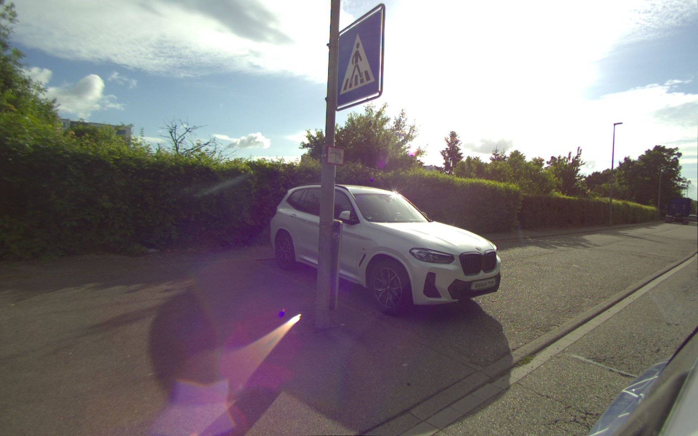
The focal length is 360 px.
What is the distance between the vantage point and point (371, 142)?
14673 millimetres

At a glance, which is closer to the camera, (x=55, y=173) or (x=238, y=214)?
(x=55, y=173)

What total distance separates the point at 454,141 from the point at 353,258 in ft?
206

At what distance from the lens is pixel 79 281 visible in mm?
5270

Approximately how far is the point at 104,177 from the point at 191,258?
7.35ft

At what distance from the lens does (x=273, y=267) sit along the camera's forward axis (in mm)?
7114

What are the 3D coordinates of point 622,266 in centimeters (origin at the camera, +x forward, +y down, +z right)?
(943, 133, 727)

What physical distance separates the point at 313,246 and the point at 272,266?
1.46m

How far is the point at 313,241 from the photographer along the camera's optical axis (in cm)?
620

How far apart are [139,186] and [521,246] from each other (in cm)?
1205

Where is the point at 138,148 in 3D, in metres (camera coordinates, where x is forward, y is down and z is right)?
(9.08, -1.60, -5.19)

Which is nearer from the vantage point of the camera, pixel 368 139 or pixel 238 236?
pixel 238 236

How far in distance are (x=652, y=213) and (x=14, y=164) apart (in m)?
66.9

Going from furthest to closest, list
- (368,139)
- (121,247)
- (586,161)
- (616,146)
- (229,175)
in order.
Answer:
(586,161) > (616,146) > (368,139) > (229,175) > (121,247)

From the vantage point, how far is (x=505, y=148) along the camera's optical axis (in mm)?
60943

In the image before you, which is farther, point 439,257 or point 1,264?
point 1,264

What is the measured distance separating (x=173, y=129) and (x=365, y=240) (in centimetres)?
1766

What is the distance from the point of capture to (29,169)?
21.2ft

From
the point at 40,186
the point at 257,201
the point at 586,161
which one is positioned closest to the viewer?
the point at 40,186

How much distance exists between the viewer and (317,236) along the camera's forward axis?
613 centimetres

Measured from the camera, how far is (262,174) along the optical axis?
30.9 feet

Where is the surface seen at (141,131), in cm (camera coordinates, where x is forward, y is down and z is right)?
(957, -210, -538)

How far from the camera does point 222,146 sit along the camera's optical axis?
20.2 m
